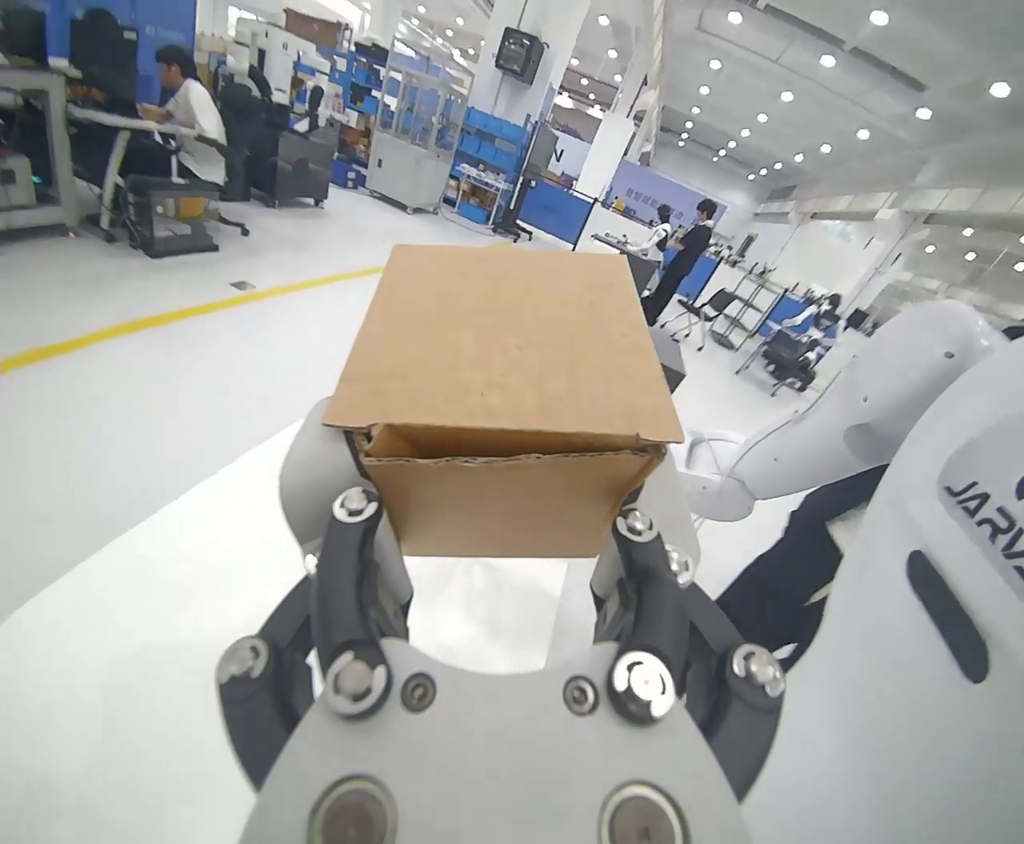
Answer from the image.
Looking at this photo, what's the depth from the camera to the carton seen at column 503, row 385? 3.8 inches
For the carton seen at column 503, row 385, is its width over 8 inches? no
